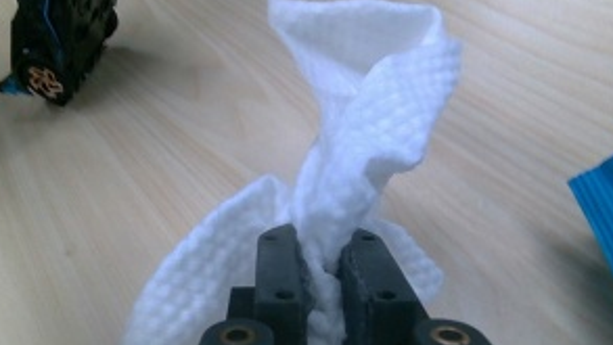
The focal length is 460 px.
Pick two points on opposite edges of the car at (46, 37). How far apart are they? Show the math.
Actual size ≈ 5.0 cm
Opposite edges: (11, 31), (103, 48)
Size in pixels = √((103 - 11)² + (48 - 31)²) = 94 px
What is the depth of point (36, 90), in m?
0.238
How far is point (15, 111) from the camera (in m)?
0.256
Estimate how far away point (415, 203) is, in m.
0.165
